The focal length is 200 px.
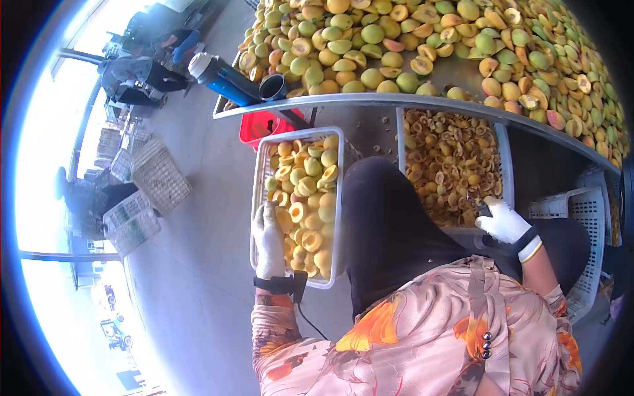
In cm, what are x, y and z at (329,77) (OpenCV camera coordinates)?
(1.0, -36.3, 49.9)

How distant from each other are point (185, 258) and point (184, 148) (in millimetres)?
1064

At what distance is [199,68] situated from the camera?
377 millimetres

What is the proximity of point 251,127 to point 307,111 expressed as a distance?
0.909 feet

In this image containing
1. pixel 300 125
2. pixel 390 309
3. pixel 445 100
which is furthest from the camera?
pixel 300 125

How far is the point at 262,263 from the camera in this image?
0.384 m

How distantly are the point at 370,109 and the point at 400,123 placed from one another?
37.7 centimetres

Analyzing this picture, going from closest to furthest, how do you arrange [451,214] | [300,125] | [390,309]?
1. [390,309]
2. [451,214]
3. [300,125]

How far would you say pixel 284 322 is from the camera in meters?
0.338

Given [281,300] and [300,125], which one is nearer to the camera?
[281,300]

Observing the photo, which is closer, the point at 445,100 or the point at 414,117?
the point at 445,100

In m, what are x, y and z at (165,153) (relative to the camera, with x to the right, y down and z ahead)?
(-1.108, -0.352, 1.038)

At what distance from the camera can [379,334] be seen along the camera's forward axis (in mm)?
215

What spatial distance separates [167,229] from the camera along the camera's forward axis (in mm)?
1362

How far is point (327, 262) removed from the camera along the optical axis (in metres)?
0.635

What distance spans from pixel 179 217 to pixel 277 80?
1.374m

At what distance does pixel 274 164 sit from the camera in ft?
2.548

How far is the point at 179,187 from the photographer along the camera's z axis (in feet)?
4.191

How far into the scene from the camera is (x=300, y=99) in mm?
476

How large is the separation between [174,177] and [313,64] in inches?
51.79

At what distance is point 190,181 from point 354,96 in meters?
1.553

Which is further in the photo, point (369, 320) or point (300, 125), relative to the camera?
point (300, 125)

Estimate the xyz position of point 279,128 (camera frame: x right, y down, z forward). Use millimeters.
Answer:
(-190, -304, 760)
